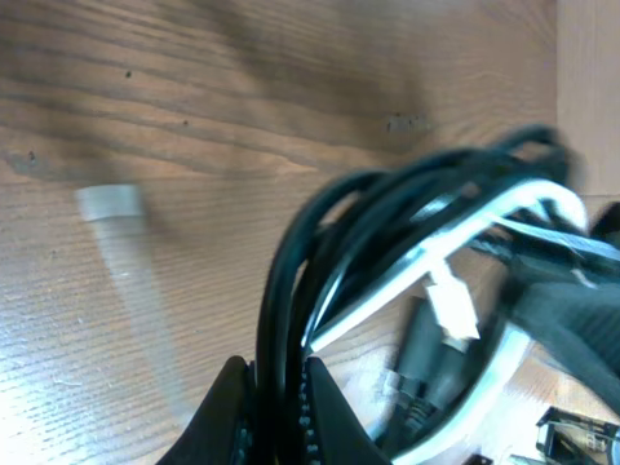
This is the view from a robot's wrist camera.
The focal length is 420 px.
The camera sees the surface at column 18, row 394 at a depth of 18.9 cm.
A string stretched from the surface at column 300, row 175 to the surface at column 131, row 238 would measure 13.9 cm.
Seen from the camera, the surface at column 131, row 238 lies at a depth of 22.7 cm.
In camera coordinates, the surface at column 300, row 175 has a depth of 32.0 cm.
Between the surface at column 354, row 39 and the surface at column 102, row 76, the one that comes first in depth is the surface at column 102, row 76.
When the surface at column 366, row 123 and the surface at column 49, row 240 are compared by distance to the camera, the closer is the surface at column 49, row 240.
